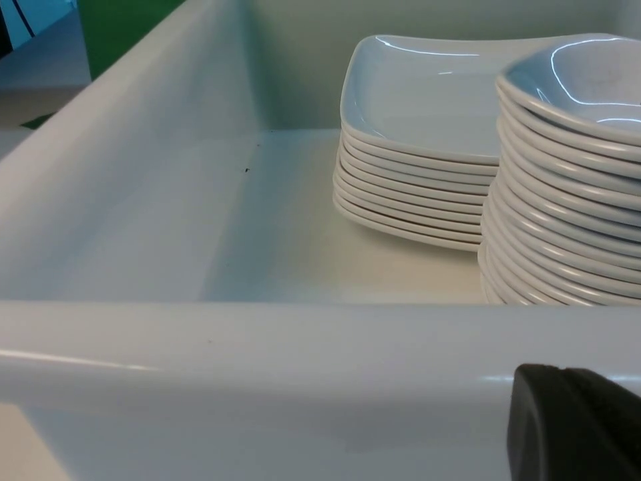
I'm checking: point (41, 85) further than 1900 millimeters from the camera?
No.
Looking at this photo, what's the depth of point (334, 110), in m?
0.605 meters.
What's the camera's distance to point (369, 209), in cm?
I'd estimate 39.9 centimeters.
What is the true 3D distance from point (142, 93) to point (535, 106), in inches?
Straight line: 8.4 inches.
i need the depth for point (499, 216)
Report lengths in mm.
Estimated at 276 millimeters.
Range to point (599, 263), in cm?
Approximately 23.7 centimeters.
